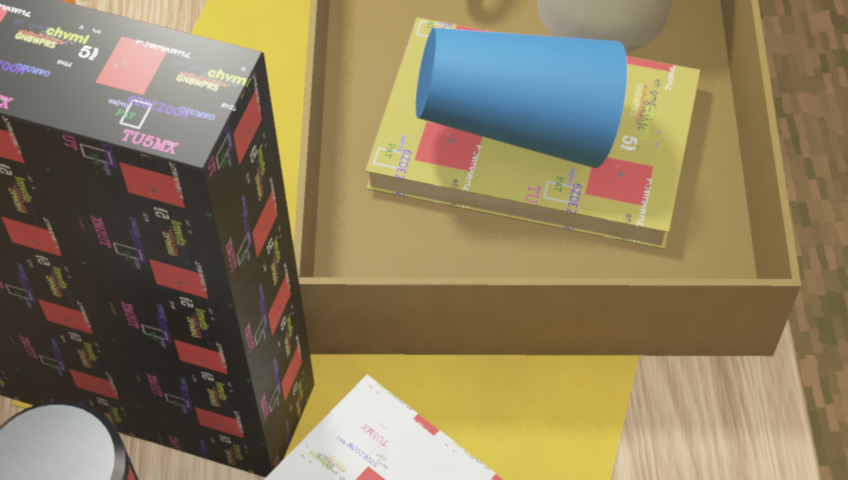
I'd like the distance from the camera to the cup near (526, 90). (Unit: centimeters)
About 80.2 centimetres

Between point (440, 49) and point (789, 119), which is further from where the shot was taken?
Point (789, 119)

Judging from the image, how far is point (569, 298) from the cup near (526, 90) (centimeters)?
About 11.8 centimetres

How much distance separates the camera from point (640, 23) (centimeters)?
About 91.2 centimetres

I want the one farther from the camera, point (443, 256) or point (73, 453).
Point (443, 256)

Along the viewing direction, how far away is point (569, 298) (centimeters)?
About 76.7 centimetres

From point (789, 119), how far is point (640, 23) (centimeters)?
About 84.6 centimetres

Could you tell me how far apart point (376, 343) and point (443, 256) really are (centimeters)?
About 7.3 centimetres

